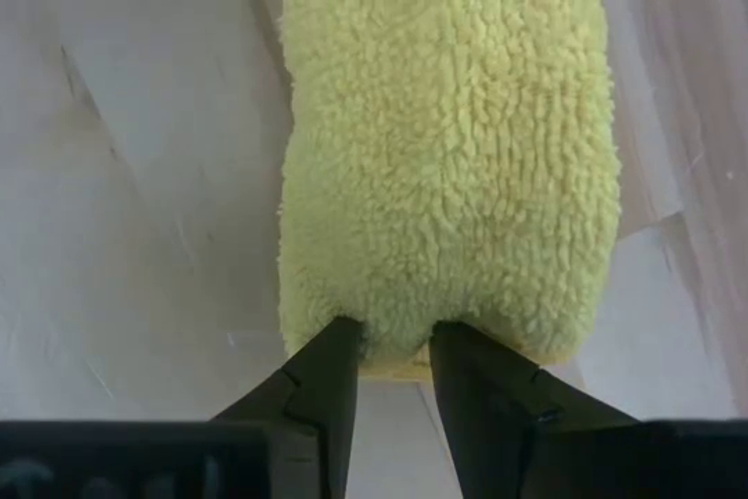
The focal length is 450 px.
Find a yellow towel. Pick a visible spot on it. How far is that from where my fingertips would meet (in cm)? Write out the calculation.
Where the fingertips would meet: pixel (393, 328), depth ≈ 10.9 cm
Yellow towel: pixel (452, 193), depth ≈ 8.9 cm
Ahead = object depth − fingertip depth = 8.9 − 10.9 = -2.0 cm
Right of the fingertips ≈ 1.0 cm
Down from the fingertips ≈ -3.0 cm
Distance = √(ahead² + right² + down²) = √((-2.0)² + 1.0² + (-3.0)²) = 3.7 cm
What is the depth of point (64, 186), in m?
0.101
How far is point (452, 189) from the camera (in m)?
0.089
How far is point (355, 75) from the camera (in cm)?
9.1
